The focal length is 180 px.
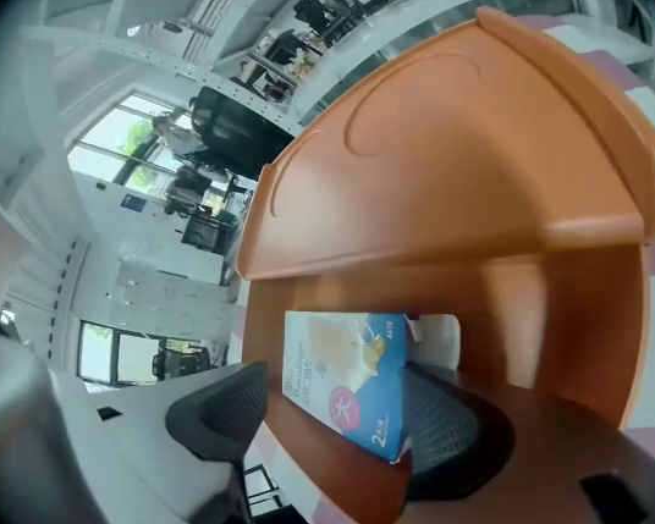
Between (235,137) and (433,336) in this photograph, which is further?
(235,137)

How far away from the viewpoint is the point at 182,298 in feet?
7.863

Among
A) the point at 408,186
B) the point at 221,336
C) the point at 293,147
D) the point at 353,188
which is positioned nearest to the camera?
the point at 408,186

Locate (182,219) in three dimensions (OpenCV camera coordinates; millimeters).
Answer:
(-2623, -792, 2881)

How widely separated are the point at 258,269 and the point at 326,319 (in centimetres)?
7.6

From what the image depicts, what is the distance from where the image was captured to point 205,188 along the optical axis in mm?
3246

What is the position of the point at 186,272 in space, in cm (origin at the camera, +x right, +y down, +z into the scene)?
(-218.2, 14.8, 249.9)

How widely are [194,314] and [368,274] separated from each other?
10.424ft

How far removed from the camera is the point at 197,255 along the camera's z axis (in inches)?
104.36

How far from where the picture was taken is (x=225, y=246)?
120.16 inches

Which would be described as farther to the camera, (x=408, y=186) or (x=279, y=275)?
(x=279, y=275)

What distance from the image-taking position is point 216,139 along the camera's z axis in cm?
104.3

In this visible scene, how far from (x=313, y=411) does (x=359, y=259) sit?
127mm

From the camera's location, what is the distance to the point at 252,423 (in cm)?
6.9

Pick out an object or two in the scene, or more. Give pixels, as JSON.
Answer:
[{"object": "orange container", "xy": [439, 180]}]

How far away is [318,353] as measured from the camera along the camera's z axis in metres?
0.127

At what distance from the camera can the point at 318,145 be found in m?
0.138

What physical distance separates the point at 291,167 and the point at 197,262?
10.483 ft
